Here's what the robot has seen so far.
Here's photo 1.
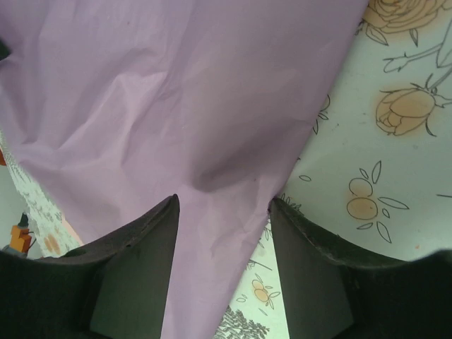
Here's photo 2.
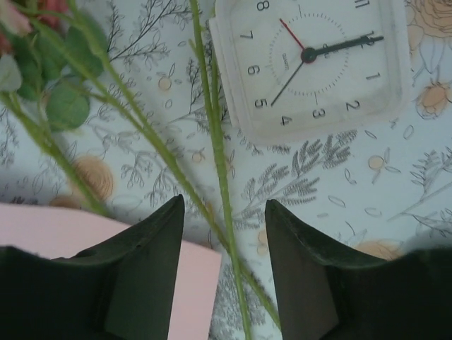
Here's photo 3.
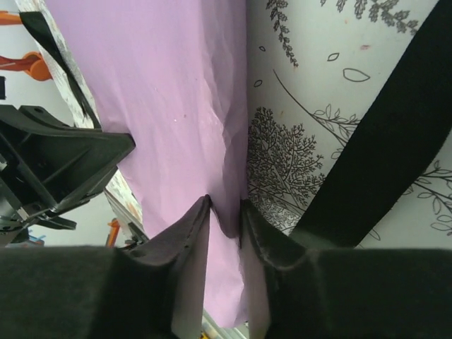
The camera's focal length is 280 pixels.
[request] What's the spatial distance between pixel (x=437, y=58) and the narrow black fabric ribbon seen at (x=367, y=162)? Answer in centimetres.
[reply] 3.7 centimetres.
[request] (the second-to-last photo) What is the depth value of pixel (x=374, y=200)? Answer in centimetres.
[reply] 18.4 centimetres.
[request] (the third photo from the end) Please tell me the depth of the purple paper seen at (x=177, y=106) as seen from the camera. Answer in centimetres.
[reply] 16.3 centimetres.
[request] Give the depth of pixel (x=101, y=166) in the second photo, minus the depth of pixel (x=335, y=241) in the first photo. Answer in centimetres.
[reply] 12.6 centimetres.
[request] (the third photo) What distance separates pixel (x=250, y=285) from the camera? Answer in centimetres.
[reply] 9.2 centimetres.
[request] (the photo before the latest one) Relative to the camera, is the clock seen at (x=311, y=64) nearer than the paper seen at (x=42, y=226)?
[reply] Yep.
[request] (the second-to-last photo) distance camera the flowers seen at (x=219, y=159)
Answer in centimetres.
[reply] 19.2 centimetres.
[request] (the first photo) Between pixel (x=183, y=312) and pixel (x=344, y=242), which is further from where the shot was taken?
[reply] Pixel (x=183, y=312).
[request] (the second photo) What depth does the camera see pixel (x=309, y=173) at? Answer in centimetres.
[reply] 18.7 centimetres.
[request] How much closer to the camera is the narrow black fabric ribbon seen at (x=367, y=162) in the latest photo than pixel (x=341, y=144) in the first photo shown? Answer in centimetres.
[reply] 2.2 centimetres.
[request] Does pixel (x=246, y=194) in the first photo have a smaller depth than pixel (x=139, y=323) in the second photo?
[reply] Nope.
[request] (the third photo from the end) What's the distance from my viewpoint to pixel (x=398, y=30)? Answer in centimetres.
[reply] 9.3 centimetres.
